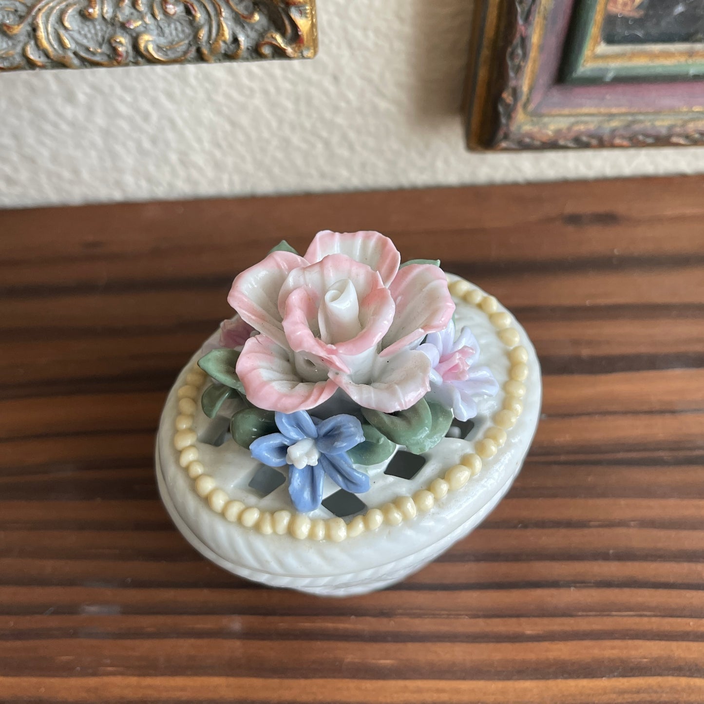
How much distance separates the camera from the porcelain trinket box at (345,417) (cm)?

approx. 20.4 centimetres

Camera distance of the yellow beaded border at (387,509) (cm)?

approx. 20.8 centimetres

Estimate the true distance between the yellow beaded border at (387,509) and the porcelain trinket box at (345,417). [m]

approx. 0.024 metres

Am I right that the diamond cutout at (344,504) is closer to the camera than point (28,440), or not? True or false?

true

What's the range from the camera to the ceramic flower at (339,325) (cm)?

approx. 19.2 centimetres

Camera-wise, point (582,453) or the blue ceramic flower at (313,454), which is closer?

the blue ceramic flower at (313,454)

